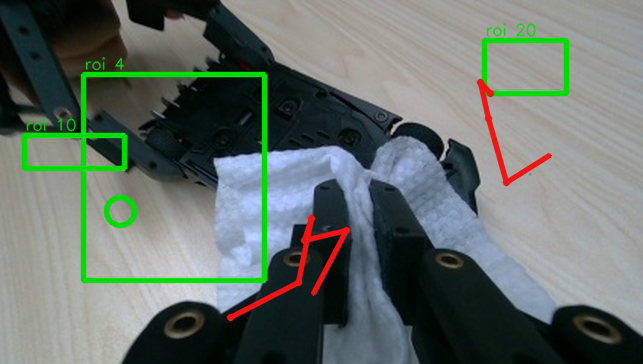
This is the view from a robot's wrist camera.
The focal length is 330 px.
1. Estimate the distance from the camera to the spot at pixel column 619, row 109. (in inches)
6.6 inches
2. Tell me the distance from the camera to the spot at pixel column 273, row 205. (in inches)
3.6 inches
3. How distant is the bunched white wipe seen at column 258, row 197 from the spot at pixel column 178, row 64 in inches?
7.1 inches
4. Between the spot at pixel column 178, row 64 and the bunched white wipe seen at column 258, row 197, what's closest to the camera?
The bunched white wipe seen at column 258, row 197
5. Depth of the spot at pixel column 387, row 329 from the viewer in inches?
2.9 inches
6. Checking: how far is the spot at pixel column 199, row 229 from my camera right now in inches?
6.0 inches
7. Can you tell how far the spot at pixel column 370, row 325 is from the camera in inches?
3.0 inches
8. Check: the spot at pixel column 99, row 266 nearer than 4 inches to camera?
No
